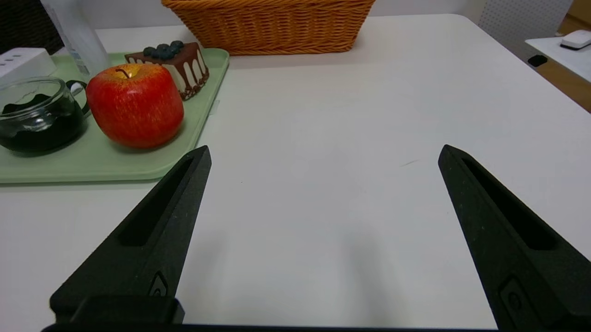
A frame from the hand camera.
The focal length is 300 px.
### Estimate where the cake is relative to the camera in 3D, returning x, y, z in centimetres with axes x right, y down, z forward.
[-13.5, -12.9, 33.9]

### pos of the apple relative to cam, x right, y down, z forward, in centimetres
[-13.6, -6.3, 24.5]

